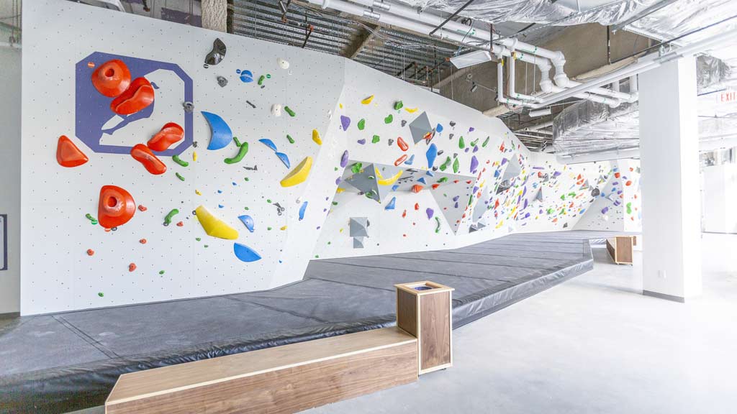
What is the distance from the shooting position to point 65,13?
136 inches

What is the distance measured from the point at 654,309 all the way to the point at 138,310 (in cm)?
578

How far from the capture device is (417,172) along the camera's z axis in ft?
23.0

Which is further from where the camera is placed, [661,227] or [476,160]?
[476,160]

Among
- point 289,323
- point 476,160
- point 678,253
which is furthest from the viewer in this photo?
point 476,160

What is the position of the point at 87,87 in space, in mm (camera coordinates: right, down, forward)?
(-2668, -1138, 3500)

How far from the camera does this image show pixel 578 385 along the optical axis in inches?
102

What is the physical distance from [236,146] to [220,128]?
9.8 inches

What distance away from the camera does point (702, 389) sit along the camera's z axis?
2541mm

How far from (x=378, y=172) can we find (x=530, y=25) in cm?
312

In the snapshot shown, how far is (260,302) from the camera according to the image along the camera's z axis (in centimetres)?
370

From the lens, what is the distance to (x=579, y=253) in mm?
7527

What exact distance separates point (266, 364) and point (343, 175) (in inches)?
170

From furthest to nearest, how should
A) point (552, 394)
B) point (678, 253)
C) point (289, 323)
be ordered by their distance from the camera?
point (678, 253) → point (289, 323) → point (552, 394)

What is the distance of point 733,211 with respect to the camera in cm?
1562

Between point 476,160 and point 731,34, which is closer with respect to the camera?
point 731,34

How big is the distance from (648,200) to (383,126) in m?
3.93

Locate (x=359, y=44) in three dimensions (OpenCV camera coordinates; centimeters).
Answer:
(-14, -261, 592)

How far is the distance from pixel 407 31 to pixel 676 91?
3642 millimetres

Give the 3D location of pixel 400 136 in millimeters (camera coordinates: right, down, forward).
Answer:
(542, -1188, 6242)

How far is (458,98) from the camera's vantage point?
837cm

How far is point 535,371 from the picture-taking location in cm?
283

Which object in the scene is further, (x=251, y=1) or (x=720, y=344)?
(x=251, y=1)
